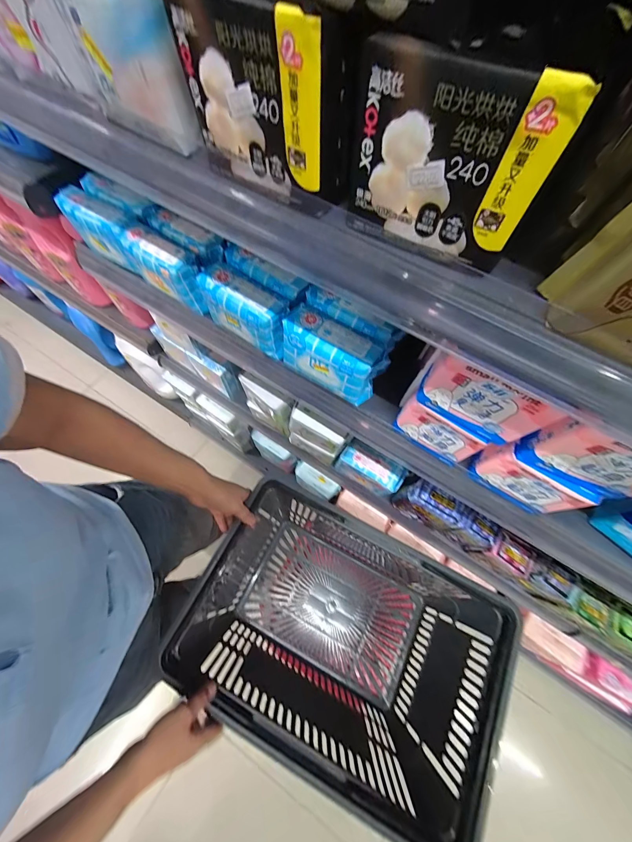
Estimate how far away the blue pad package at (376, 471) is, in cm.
65.0
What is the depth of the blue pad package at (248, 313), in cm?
41.6
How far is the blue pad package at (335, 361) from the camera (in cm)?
39.5
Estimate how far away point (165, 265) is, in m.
0.41
